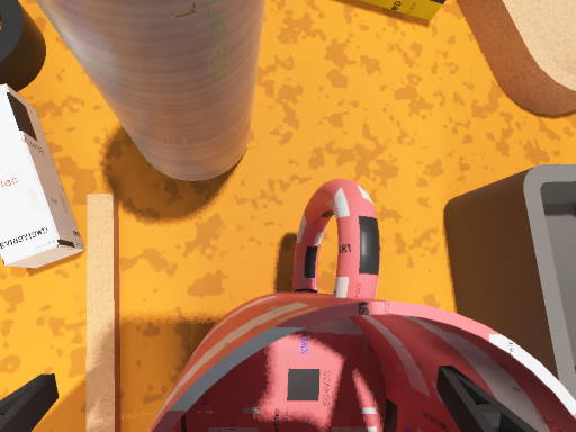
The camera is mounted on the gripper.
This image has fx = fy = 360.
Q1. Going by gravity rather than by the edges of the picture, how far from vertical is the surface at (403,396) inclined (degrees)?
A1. 1°

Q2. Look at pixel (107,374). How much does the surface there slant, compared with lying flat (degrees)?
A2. 0°

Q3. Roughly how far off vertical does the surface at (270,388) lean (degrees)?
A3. 90°

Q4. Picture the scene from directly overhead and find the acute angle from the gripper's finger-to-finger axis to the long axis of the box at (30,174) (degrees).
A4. 68°

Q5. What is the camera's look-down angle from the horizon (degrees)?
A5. 76°

